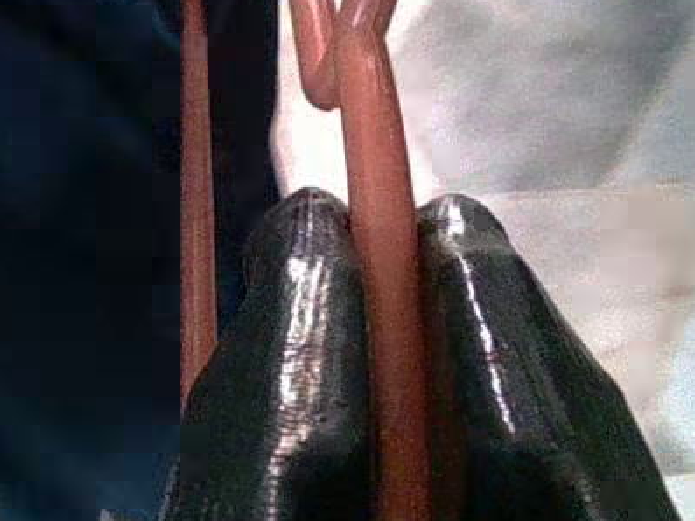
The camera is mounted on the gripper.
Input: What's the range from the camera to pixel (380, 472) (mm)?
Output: approximately 70mm
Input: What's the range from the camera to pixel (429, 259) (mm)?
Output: approximately 76mm
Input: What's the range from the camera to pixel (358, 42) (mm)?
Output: approximately 85mm
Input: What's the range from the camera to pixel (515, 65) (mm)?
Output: approximately 879mm
